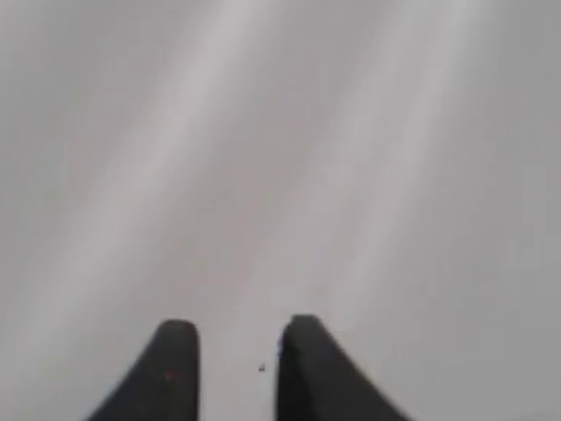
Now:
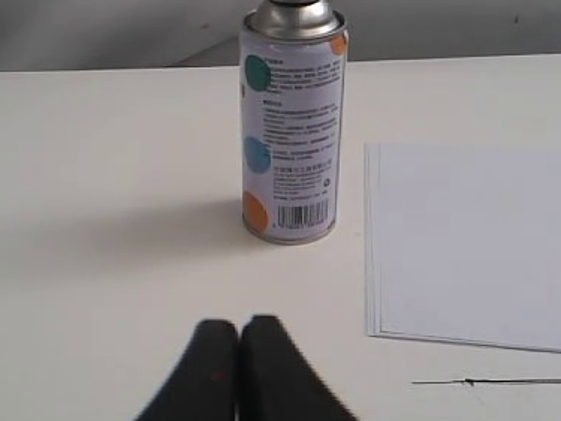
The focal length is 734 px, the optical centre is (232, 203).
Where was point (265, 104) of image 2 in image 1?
out of view
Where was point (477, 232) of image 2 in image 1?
out of view
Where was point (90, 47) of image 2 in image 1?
out of view
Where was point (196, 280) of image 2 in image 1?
out of view
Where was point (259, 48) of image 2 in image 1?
out of view
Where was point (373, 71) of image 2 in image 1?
out of view
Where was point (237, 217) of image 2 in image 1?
out of view
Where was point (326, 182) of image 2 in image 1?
out of view
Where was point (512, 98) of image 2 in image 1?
out of view
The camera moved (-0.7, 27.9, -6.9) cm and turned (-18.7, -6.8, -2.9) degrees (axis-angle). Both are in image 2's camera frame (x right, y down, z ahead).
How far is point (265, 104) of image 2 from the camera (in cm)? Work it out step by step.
Same point in image 1: out of view, so can't triangulate
Depth by eye ≈ 40.7 cm
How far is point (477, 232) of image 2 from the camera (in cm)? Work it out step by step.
Same point in image 1: out of view, so can't triangulate
Depth by eye ≈ 46.0 cm
